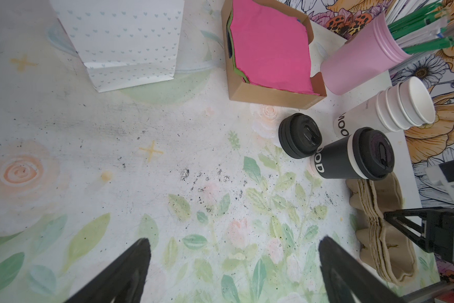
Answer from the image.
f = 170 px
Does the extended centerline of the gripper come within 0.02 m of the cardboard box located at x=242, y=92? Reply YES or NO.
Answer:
NO
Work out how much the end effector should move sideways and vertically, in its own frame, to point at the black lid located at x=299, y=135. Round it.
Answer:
Go 0.12 m to the right and 0.04 m down.
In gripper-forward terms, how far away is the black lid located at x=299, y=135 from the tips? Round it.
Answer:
Approximately 0.26 m.
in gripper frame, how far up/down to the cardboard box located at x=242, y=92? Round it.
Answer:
It's 0.03 m up in the gripper's frame.
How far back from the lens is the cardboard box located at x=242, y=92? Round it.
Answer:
It's roughly 0.32 m from the lens.
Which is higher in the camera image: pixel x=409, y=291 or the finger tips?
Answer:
In the camera image, the finger tips appear higher than pixel x=409, y=291.
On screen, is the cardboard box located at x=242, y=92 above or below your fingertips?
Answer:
The cardboard box located at x=242, y=92 appears above the fingertips in the frame.
